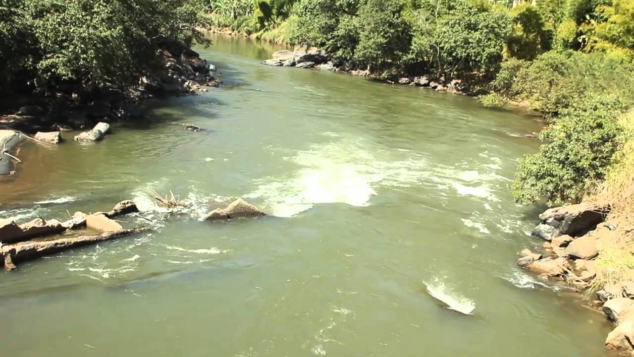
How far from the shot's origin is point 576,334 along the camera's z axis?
11172 millimetres

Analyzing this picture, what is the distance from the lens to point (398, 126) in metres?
30.4

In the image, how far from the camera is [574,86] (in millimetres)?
31109

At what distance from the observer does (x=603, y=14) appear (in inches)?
1683

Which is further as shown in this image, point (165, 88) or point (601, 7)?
point (601, 7)

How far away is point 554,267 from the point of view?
13531 millimetres

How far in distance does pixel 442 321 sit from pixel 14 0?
75.5 ft

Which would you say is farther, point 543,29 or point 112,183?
point 543,29

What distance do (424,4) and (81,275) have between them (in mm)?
50396

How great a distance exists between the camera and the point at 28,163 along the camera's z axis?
18391mm

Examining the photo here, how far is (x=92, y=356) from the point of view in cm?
914

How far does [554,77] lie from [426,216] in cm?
2196

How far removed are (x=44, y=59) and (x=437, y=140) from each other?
20082mm

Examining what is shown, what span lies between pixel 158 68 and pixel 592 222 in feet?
90.0

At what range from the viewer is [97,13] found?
24188 millimetres

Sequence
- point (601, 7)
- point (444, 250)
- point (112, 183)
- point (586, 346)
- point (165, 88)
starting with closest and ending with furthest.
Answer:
point (586, 346)
point (444, 250)
point (112, 183)
point (165, 88)
point (601, 7)

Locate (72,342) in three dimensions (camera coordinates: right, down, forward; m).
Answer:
(-4.73, 3.17, 9.42)

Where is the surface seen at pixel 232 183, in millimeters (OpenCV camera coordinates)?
(-3195, 178, 18453)

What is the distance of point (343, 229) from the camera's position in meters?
15.4

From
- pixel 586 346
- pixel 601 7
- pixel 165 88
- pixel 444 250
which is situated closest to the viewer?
pixel 586 346

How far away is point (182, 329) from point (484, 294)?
24.5 feet

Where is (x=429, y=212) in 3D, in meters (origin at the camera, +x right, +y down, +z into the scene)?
(3.99, 1.20, 17.28)

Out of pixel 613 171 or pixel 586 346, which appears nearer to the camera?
pixel 586 346
